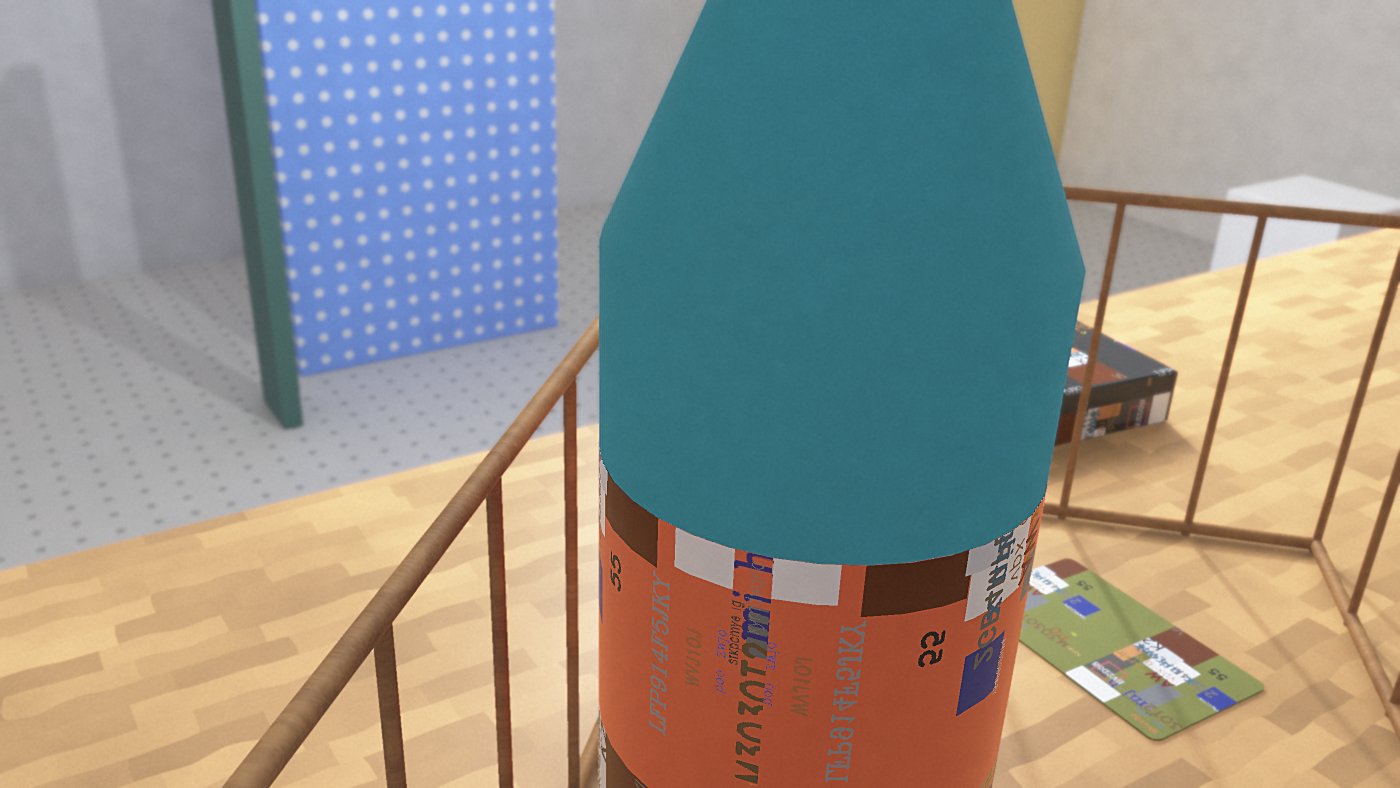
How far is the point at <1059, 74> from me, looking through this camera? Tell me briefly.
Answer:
About 12.7 feet from the camera.
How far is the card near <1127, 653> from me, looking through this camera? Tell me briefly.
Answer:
About 1.3 feet from the camera.
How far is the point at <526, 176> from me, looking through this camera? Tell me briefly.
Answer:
About 8.6 feet from the camera.
